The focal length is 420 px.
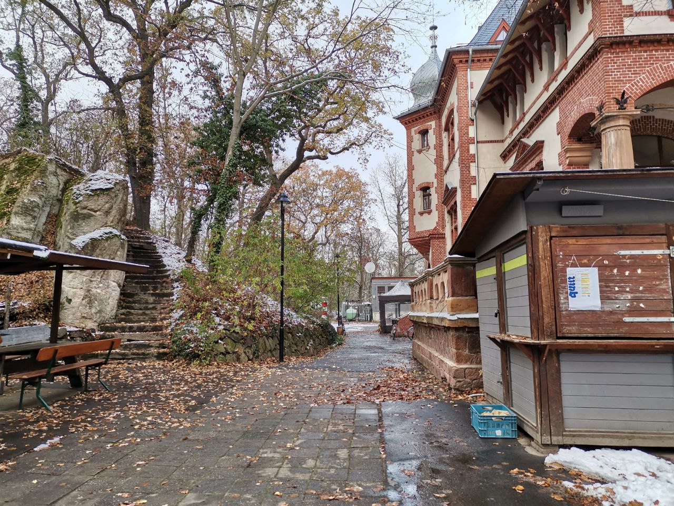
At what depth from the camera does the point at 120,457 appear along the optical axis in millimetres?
4223

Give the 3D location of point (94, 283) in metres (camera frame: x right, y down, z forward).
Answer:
(-6.80, 0.85, 11.77)

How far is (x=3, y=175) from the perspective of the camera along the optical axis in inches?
498

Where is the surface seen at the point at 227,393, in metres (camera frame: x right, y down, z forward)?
(-1.90, 2.43, 7.28)

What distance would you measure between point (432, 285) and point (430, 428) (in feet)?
14.9

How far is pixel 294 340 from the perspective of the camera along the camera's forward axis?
48.2 ft

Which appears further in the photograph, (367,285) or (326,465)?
(367,285)

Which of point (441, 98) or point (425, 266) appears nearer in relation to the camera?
point (441, 98)

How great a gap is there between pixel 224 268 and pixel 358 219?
2427 centimetres

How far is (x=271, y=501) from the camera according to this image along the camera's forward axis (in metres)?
3.26

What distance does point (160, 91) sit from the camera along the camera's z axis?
2266cm

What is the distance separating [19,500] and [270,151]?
62.6ft

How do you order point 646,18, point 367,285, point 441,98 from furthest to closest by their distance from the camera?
1. point 367,285
2. point 441,98
3. point 646,18

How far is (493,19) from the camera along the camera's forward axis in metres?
19.6

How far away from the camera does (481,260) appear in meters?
6.50

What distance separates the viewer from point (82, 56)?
61.7 feet

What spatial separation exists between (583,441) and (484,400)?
228 cm

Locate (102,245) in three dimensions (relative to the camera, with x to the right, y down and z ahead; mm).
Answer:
(-7047, -229, 12617)

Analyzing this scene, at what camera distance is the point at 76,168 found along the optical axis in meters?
13.9

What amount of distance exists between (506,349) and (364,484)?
2.69m

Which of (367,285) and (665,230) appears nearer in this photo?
(665,230)

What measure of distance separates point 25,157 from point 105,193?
2.62 meters

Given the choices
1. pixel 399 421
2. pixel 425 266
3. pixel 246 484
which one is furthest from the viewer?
pixel 425 266
